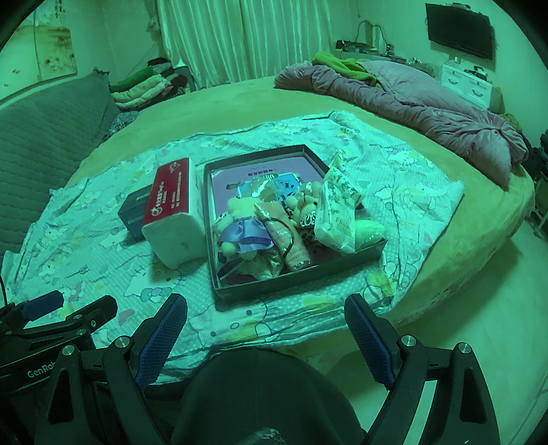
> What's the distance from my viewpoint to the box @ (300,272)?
Roughly 237 millimeters.
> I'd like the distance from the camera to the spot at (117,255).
Roughly 323 millimeters.
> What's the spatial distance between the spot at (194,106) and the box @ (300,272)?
Roughly 1162 millimeters.
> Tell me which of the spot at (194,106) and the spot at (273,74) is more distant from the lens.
The spot at (273,74).
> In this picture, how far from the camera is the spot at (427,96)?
Roughly 590 millimeters.
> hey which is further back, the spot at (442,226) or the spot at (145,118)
The spot at (145,118).
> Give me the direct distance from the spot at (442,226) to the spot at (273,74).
Roughly 3039 millimeters.
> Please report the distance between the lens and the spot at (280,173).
Roughly 436 millimeters.
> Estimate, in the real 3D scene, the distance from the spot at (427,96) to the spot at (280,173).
Roughly 732 millimeters.
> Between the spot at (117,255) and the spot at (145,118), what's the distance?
Roughly 1189 millimeters.
